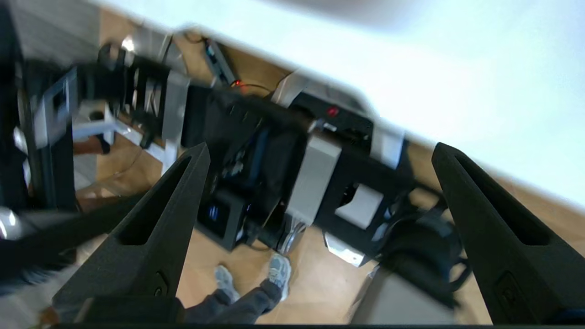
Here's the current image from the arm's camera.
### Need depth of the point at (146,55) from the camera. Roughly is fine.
0.60 metres

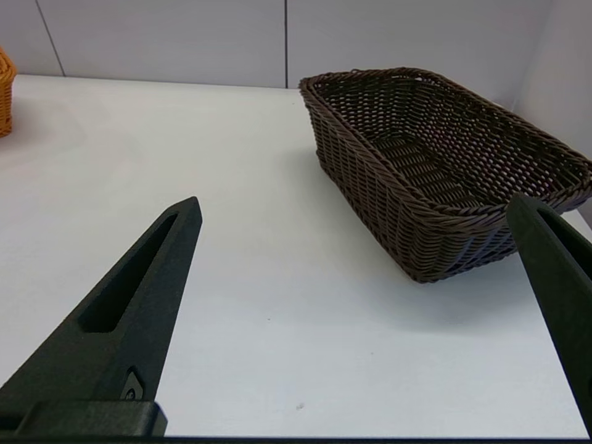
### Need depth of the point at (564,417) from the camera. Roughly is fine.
0.26 metres

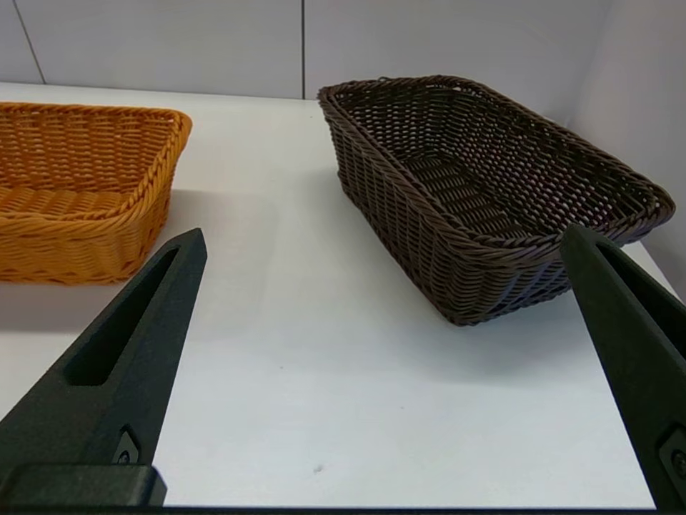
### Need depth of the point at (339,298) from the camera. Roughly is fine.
0.39 metres

